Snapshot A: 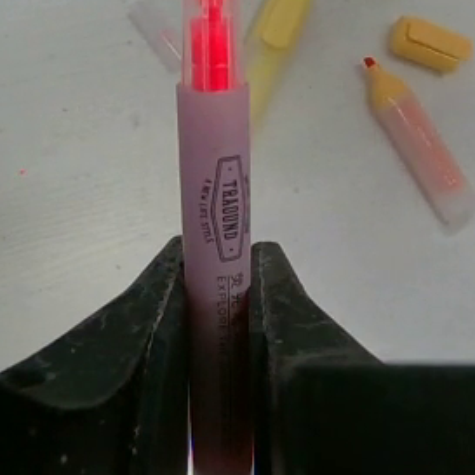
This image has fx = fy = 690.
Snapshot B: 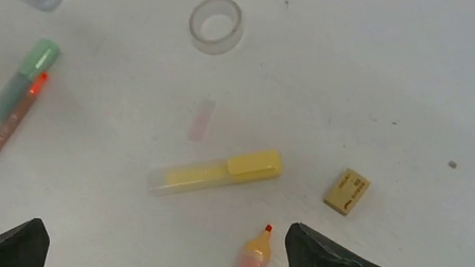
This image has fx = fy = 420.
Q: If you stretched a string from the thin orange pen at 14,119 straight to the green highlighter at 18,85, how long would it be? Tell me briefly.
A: Looks like 3.6 centimeters.
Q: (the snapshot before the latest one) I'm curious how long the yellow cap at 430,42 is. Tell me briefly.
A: 4.6 centimeters or so.
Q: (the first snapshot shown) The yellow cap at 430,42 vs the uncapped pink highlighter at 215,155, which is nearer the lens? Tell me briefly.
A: The uncapped pink highlighter is nearer.
